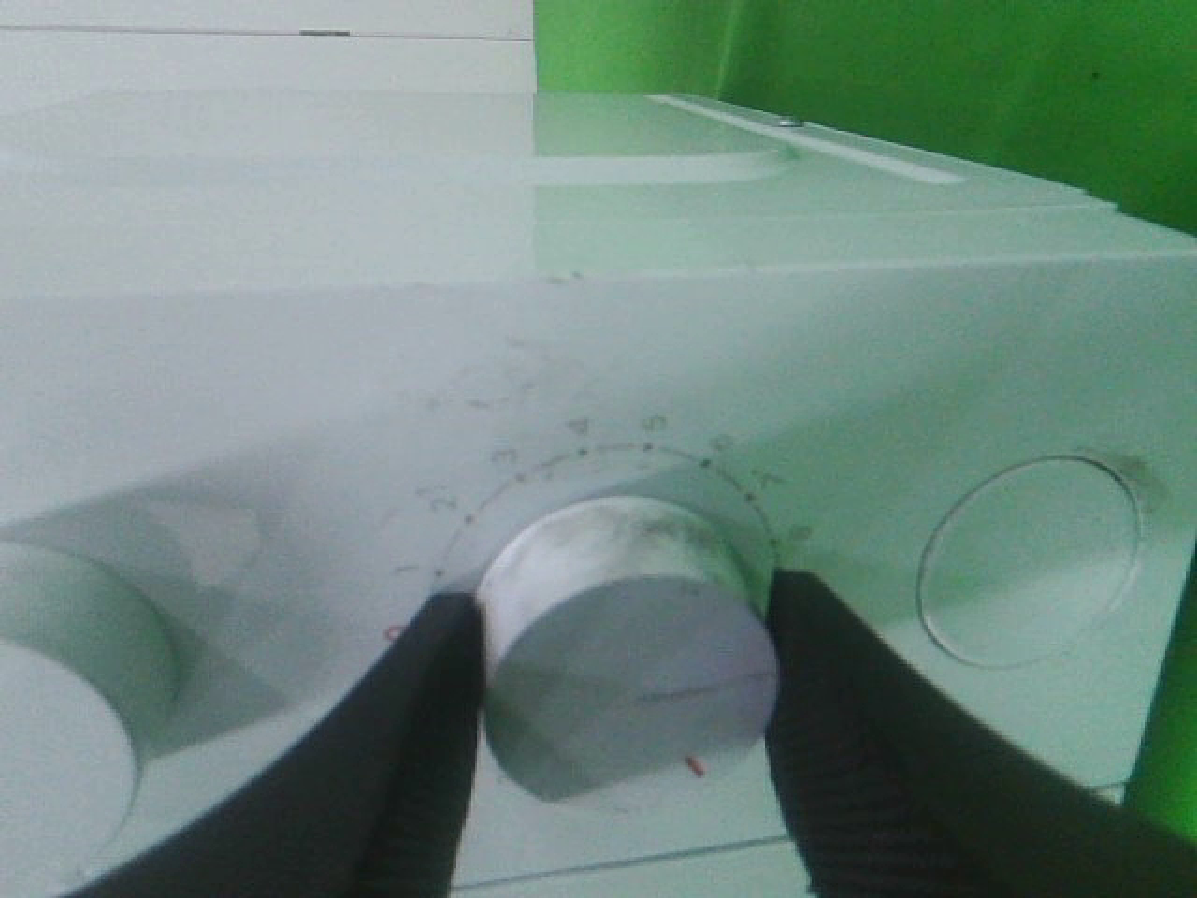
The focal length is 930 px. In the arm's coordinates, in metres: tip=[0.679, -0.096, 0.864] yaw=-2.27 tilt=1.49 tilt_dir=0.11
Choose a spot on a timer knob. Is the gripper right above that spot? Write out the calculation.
Timer knob: at (625, 644)
Spot straight below the gripper: (602, 658)
Offset right in the image ≈ 0.015 m
Offset up in the image ≈ -0.001 m
Image right, in the arm's axes = (cos(yaw), sin(yaw)) = (cos(-2.27), sin(-2.27)) = (-0.644, -0.765)
Image up, in the arm's axes = (-sin(yaw), cos(yaw)) = (0.765, -0.644)
Move = offset right × image right + offset up × image up = 0.015 × (-0.644, -0.765) + (-0.001) × (0.765, -0.644) = (-0.010, -0.011) m
New position = tip + move = (0.679, -0.096) + (-0.010, -0.011) = (0.669, -0.107) m
Distance to move = √((-0.010)² + (-0.011)²) = 0.015 m
Lined up (within 0.02 m)? 0.015 < 0.02, so yes
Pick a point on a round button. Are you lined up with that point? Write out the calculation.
Round button: at (1029, 562)
Spot straight below the gripper: (602, 658)
Offset right in the image ≈ 0.001 m
Offset up in the image ≈ 0.014 m
Image right, in the arm's axes = (cos(yaw), sin(yaw)) = (cos(-2.27), sin(-2.27)) = (-0.644, -0.765)
Image up, in the arm's axes = (-sin(yaw), cos(yaw)) = (0.765, -0.644)
Move = offset right × image right + offset up × image up = 0.001 × (-0.644, -0.765) + 0.014 × (0.765, -0.644) = (0.010, -0.010) m
New position = tip + move = (0.679, -0.096) + (0.010, -0.010) = (0.689, -0.106) m
Distance to move = √(0.010² + (-0.010)²) = 0.014 m
Lined up (within 0.02 m)? 0.014 < 0.02, so yes
